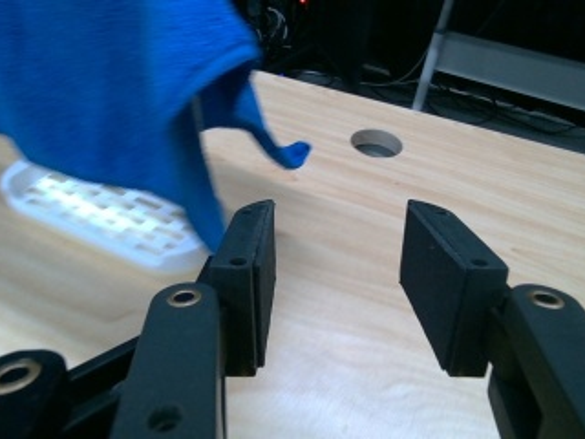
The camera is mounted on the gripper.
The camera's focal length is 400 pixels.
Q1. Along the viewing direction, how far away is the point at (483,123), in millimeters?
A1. Close to 1703 millimeters.

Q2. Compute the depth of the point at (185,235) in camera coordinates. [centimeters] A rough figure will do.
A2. The depth is 26 centimeters.

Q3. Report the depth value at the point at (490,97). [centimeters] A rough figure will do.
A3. Around 183 centimeters.

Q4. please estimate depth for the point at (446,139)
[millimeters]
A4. About 387 millimeters.

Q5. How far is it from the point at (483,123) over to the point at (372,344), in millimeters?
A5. They're about 1748 millimeters apart.

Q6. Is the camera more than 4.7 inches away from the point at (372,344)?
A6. Yes.

